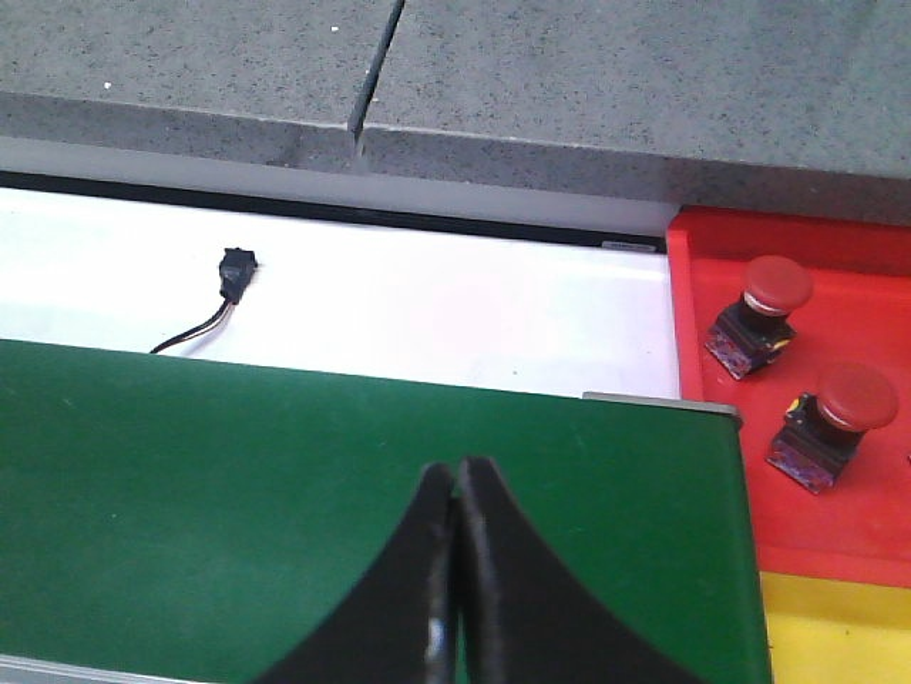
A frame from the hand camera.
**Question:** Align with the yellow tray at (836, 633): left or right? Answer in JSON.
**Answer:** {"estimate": "right"}

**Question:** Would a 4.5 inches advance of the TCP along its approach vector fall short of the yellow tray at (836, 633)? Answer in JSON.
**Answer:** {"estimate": true}

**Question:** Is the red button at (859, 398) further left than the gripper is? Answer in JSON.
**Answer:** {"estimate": false}

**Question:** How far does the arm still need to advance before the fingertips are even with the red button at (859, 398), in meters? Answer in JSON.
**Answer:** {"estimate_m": 0.215}

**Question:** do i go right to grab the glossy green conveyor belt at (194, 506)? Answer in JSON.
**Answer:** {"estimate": false}

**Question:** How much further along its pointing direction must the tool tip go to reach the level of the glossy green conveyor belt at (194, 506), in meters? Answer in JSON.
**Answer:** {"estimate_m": 0.170}

